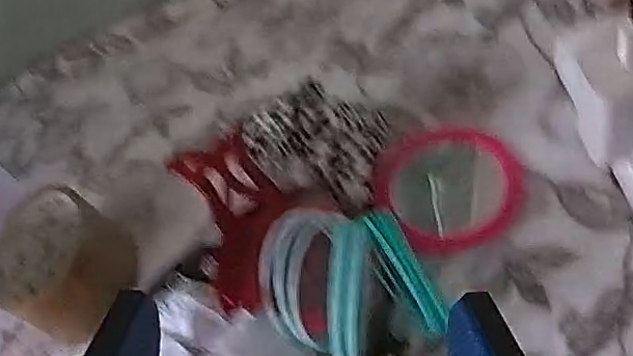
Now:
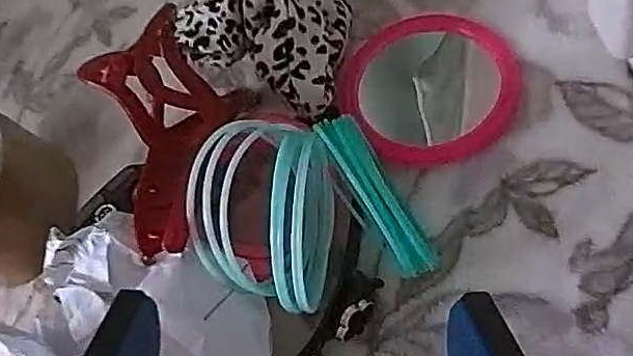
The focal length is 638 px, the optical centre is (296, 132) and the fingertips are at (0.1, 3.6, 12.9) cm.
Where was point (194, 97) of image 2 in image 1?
[260, 191]
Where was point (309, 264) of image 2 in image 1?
[354, 326]
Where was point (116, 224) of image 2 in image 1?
[194, 290]
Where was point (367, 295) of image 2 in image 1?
[396, 352]
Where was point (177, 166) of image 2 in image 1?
[247, 247]
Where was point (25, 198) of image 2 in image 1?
[89, 266]
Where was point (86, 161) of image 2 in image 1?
[146, 236]
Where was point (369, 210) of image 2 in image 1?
[403, 283]
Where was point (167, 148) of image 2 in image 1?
[238, 232]
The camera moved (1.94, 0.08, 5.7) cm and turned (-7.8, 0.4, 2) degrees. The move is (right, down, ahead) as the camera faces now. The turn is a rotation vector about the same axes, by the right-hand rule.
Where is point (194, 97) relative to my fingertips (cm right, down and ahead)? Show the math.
In image 1: (260, 191)
Lens distortion: small
Without the rotation = (260, 191) rotated by (7.8, -0.4, -2) degrees = (256, 105)
Parallax in x = 256 − 194 = 62 px
Pixels from centre = 256 − 296 = -40 px
Depth = (focal length × move right − pixels from centre × move ahead) / parallax = (638 × 1.94 − (-40) × 5.7) / 62 = (1237.72 − (-228)) / 62 = 1465.72 / 62 = 23.6 cm
Right of the camera = (x − centre x) × depth / focal length = (194 − 296) × 23.6 / 638 = -3.8 cm
Down from the camera = (y − centre y) × depth / focal length = (97 − 132) × 23.6 / 638 = -1.3 cm
Offset = (right, down, depth) − fingertips = (-3.8, -1.3, 23.6) − (0.1, 3.6, 12.9) = (-3.9, -4.9, 10.7) cm
Between the fingers? no
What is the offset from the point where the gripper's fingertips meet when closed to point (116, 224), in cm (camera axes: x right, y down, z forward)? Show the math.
In image 1: (194, 290)
Lens distortion: small
Without the rotation = (194, 290) rotated by (7.8, -0.4, -2) degrees = (196, 204)
Parallax in x = 196 − 116 = 80 px
Pixels from centre = 196 − 296 = -100 px
Depth = (focal length × move right − pixels from centre × move ahead) / parallax = (638 × 1.94 − (-100) × 5.7) / 80 = (1237.72 − (-570)) / 80 = 1807.72 / 80 = 22.6 cm
Right of the camera ≈ -6.6 cm
Down from the camera ≈ 3.4 cm
Offset = (right, down, depth) − fingertips = (-6.6, 3.4, 22.6) − (0.1, 3.6, 12.9) = (-6.7, -0.2, 9.7) cm
Between the fingers? no
